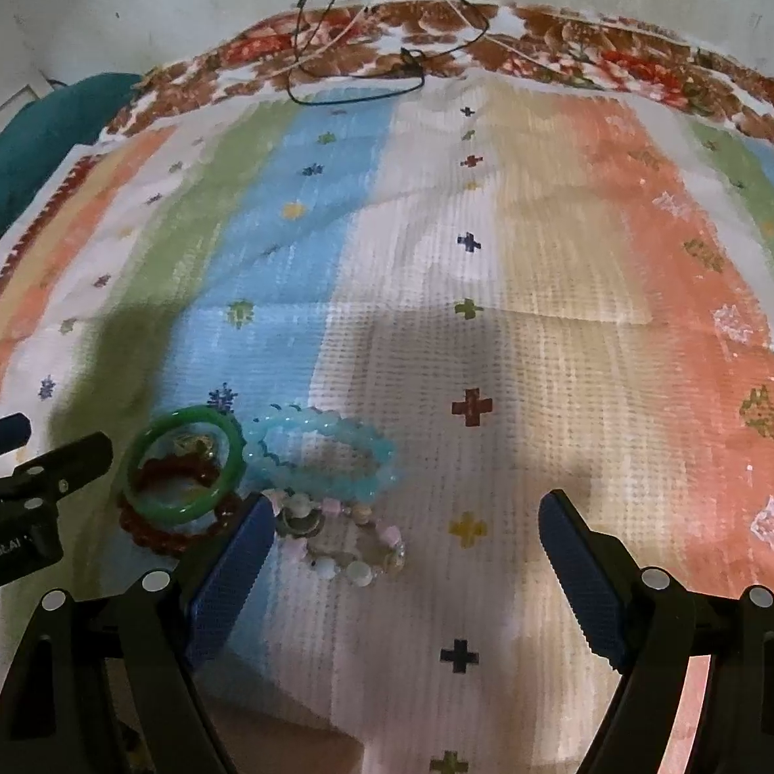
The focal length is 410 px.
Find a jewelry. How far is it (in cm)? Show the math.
Pixel: (306, 481)
Opposite edges: (312, 496), (328, 411)
Size in pixels = √((328 − 312)² + (496 − 411)²) = 86 px
Physical size ≈ 4.2 cm
Distance from the camera = focal length × physical size ÷ size in pixels = 410 × 4.2 ÷ 86 = 20.0 cm
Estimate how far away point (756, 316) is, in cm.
21.3
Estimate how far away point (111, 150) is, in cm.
44.7
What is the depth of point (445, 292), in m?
0.226
